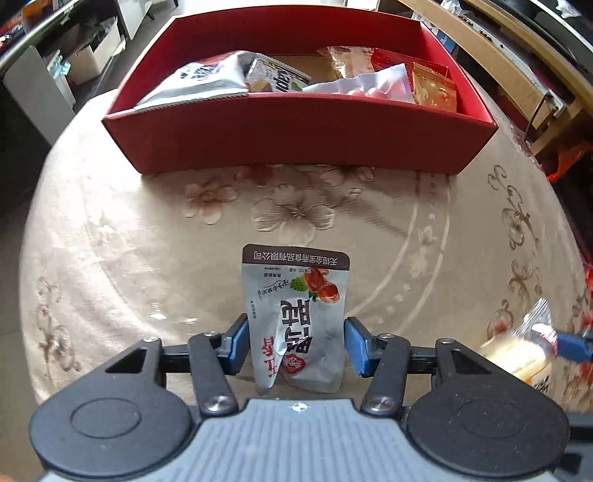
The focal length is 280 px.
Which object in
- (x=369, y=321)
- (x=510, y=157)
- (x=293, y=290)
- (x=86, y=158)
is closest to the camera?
(x=293, y=290)

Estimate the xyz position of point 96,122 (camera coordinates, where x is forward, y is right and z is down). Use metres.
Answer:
(0.216, -0.224, -0.149)

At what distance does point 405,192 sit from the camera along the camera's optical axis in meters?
0.198

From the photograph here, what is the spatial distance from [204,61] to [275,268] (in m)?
0.187

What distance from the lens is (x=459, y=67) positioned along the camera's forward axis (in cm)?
16.6

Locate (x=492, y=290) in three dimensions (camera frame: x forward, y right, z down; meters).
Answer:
(0.178, 0.152, 0.026)

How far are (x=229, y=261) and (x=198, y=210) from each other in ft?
0.150

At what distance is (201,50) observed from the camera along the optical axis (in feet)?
0.756

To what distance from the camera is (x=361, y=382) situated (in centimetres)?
15.1

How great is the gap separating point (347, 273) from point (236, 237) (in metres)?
0.078

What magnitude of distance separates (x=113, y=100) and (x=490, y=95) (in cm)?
80.9

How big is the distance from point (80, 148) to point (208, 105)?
0.627ft

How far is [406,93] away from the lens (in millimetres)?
169

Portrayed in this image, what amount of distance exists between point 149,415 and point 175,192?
0.574 ft

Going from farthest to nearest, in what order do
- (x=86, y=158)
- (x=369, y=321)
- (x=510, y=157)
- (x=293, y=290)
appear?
(x=510, y=157) > (x=86, y=158) > (x=369, y=321) > (x=293, y=290)

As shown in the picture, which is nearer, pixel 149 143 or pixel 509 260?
pixel 149 143

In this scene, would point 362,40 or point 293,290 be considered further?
point 362,40

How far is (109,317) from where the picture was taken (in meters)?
0.159

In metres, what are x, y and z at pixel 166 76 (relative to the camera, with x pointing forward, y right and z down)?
(0.198, -0.126, -0.172)

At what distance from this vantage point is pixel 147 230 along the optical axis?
0.180 metres

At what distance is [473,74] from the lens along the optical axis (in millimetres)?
502

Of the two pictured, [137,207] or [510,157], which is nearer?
[137,207]

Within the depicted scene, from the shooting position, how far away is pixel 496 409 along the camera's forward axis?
47 millimetres
